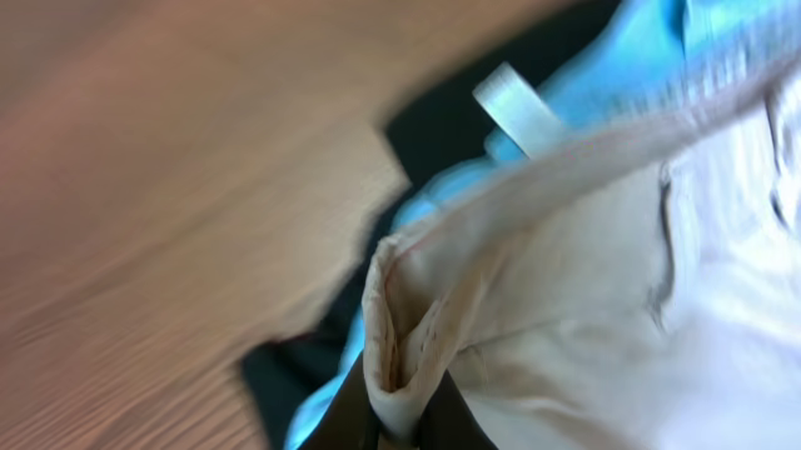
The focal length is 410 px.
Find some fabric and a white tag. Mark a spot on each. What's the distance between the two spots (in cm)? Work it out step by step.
Fabric: at (593, 291), depth ≈ 20.6 cm
White tag: at (510, 100), depth ≈ 22.2 cm
Difference in the image plane ≈ 10.9 cm
Depth difference = 22.2 - 20.6 = 1.6 cm
Total distance = sqrt(difference in the image plane^2 + depth difference^2) = sqrt(10.9^2 + 1.6^2) = 11.0 cm
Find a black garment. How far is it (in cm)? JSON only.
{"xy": [438, 131], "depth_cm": 25.7}
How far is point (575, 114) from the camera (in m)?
0.22
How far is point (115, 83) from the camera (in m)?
0.29
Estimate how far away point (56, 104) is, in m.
0.29
